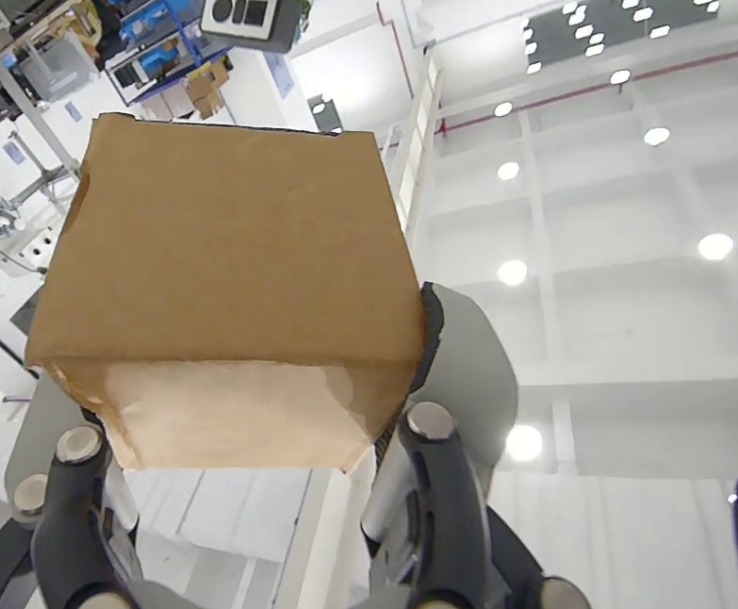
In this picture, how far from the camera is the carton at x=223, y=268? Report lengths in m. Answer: The camera is 0.095 metres from the carton at x=223, y=268.
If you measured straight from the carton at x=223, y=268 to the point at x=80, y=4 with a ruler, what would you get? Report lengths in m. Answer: Around 4.386 metres.
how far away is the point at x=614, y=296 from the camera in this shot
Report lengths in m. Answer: Its depth is about 4.661 metres.
